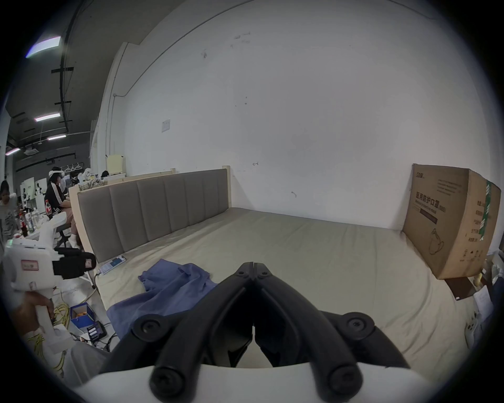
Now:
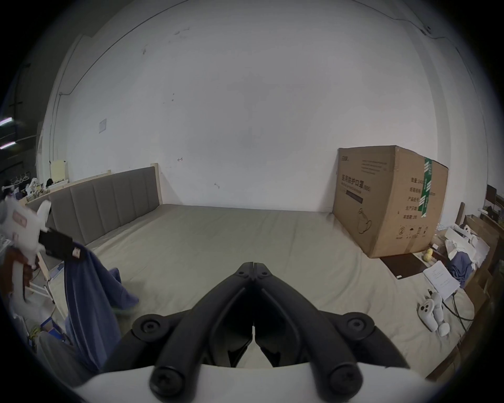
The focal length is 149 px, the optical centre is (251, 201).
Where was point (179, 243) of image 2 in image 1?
[263, 253]
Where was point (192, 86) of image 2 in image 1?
[266, 90]
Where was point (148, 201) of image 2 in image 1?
[218, 202]
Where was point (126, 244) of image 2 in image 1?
[200, 248]
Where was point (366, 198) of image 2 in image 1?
[440, 218]
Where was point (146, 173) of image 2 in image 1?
[218, 174]
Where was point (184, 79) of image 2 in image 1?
[256, 82]
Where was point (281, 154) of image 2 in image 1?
[361, 166]
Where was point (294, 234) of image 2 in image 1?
[375, 251]
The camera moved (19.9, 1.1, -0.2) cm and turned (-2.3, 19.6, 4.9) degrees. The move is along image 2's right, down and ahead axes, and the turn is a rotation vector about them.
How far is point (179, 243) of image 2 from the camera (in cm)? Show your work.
In image 1: (263, 253)
Lens distortion: too large to triangulate
Depth by eye ≈ 64.4 cm
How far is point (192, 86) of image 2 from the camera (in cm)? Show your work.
In image 1: (266, 90)
Lens distortion: too large to triangulate
Depth by eye ≈ 93.2 cm
